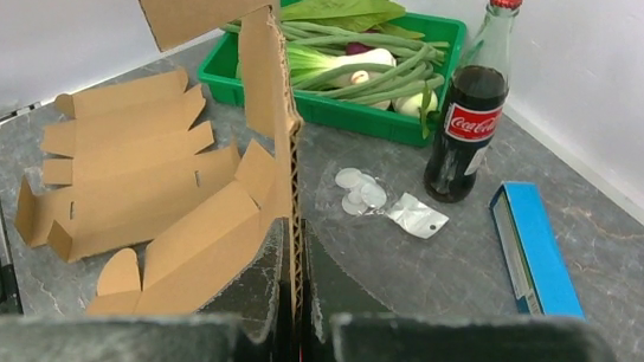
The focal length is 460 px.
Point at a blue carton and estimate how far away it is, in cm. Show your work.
Pixel: (543, 290)
Opposite edges: (507, 263), (557, 245)
Size in pixels = √((557 - 507)² + (263 - 245)²) = 53 px
True size ≈ 5.6 cm
Depth = focal length · true size / size in pixels = 460 · 5.6 / 53 = 48.6 cm
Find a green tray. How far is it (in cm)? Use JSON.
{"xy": [217, 71], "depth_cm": 72.9}
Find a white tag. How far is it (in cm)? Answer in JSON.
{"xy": [477, 157], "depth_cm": 53.2}
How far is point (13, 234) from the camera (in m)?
0.612
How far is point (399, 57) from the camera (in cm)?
67.3
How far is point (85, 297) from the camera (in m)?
0.552
